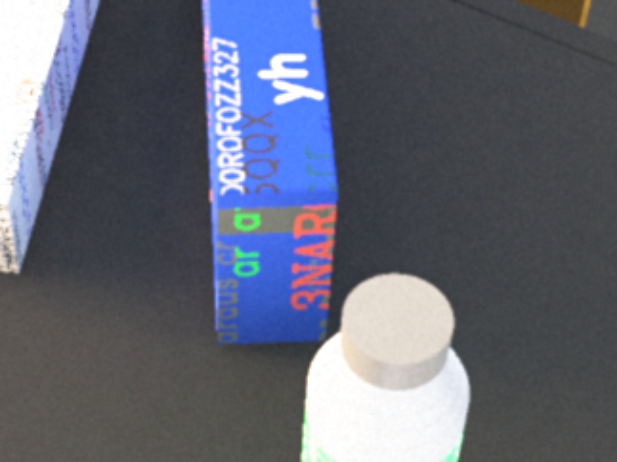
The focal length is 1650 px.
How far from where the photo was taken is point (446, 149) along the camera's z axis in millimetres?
633

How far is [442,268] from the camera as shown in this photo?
1.960 ft

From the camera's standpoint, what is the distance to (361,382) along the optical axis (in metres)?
0.451

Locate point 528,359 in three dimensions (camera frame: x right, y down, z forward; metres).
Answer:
(0.076, 0.045, 0.574)

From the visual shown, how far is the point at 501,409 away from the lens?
1.839ft

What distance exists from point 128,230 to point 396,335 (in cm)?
18.6

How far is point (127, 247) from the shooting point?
1.962ft

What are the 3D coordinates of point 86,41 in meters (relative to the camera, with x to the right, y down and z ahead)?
(-0.089, -0.077, 0.661)

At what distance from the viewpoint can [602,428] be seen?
55.7 cm

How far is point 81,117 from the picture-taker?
2.090ft

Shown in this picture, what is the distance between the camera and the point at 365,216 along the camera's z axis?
2.005 ft
